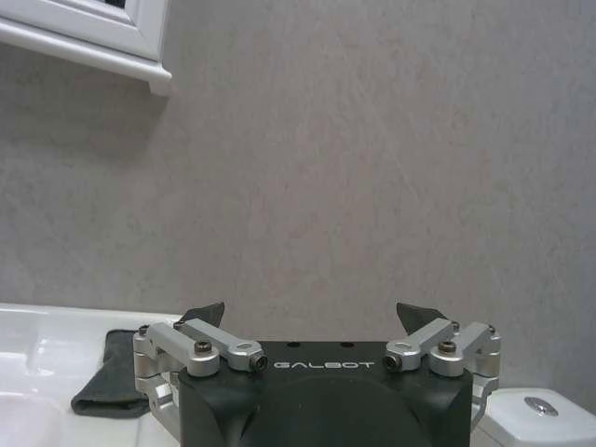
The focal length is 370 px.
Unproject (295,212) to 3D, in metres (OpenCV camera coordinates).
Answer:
(0.004, -0.024, 0.675)

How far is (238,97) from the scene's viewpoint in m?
0.610

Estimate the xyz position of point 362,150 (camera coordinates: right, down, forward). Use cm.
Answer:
(13.3, -14.4, 69.5)

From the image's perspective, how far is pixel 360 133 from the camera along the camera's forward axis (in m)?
0.689

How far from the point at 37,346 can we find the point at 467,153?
85.8 cm

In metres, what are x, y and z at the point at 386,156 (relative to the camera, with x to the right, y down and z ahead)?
(0.182, -0.135, 0.713)

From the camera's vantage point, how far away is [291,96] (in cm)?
63.7

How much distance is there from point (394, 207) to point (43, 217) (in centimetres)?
61.7

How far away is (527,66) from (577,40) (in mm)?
152

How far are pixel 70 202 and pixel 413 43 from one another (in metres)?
0.671

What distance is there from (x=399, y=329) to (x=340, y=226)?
27.5cm

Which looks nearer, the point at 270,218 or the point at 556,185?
the point at 270,218

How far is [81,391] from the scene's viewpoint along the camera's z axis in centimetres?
44.8

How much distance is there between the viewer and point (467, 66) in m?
0.736

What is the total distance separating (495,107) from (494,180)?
15.7 cm

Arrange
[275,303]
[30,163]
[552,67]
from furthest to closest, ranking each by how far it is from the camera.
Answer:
[552,67] > [275,303] > [30,163]

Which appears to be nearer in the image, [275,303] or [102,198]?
[102,198]

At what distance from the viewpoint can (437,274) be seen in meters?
0.799

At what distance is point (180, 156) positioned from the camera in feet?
1.957

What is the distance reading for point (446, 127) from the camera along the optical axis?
0.744 m

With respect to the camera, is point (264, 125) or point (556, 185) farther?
point (556, 185)

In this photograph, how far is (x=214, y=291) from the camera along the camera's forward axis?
2.133 feet

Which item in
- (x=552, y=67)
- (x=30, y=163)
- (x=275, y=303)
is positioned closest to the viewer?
(x=30, y=163)
